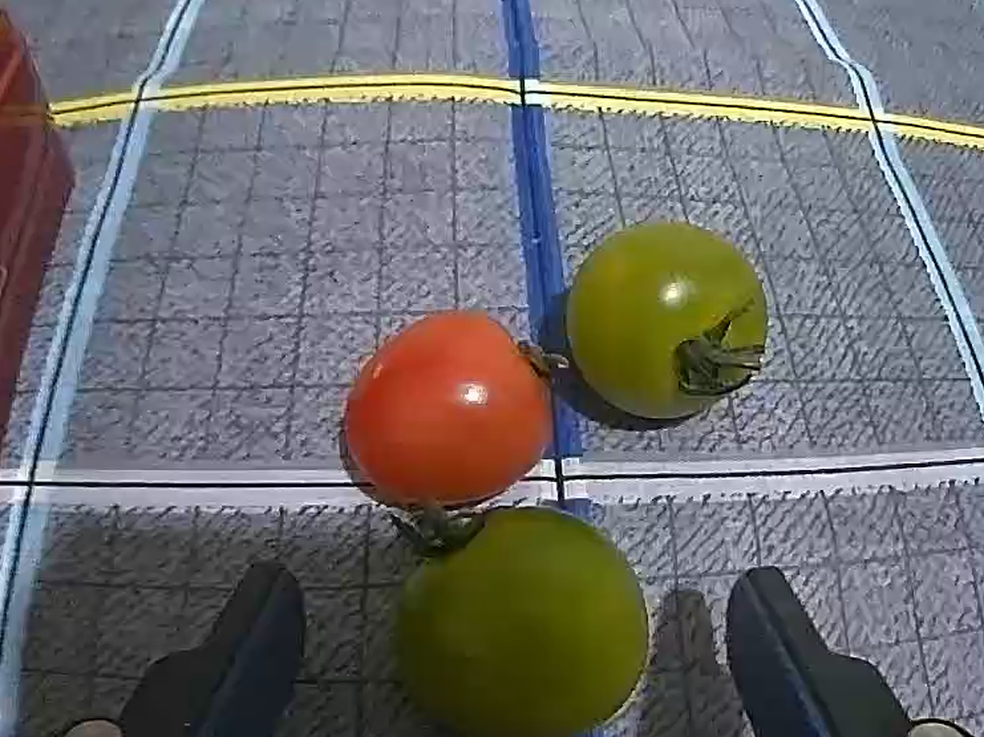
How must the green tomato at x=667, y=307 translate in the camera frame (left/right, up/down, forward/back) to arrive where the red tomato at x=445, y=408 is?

1.4 inches to the left; 0.6 inches down; 0.3 inches back

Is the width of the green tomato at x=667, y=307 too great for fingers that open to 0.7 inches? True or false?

True

